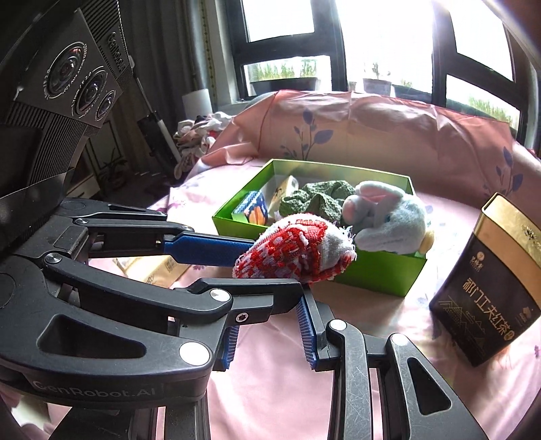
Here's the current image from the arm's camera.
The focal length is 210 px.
Which of the spot at pixel x=402, y=159 and the spot at pixel x=435, y=212 is the camera farther from?
=> the spot at pixel x=402, y=159
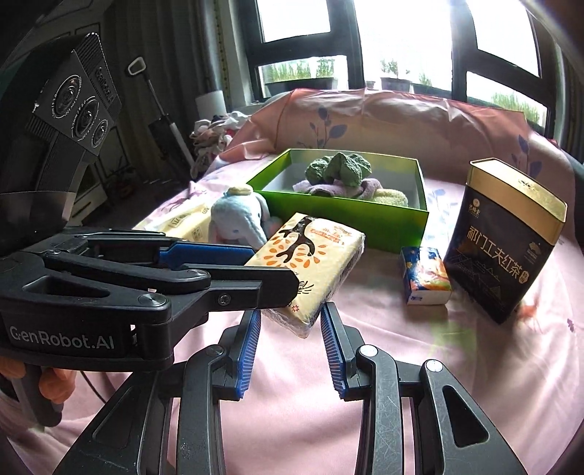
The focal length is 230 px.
Which of the spot at pixel x=423, y=194 and the spot at pixel x=307, y=391 is the camera farther from?
=> the spot at pixel x=423, y=194
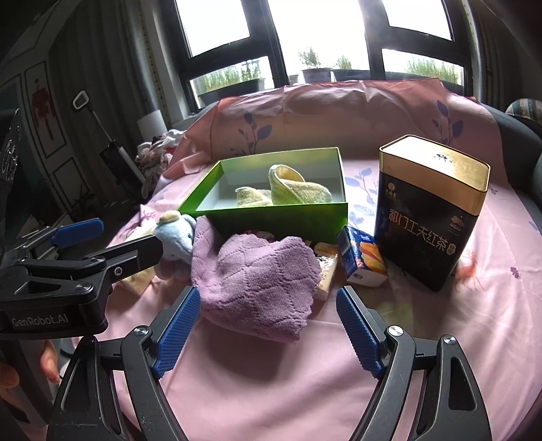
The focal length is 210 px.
Which of the spot at pixel x=278, y=409 and the spot at pixel x=366, y=213 is the camera farther from?
=> the spot at pixel x=366, y=213
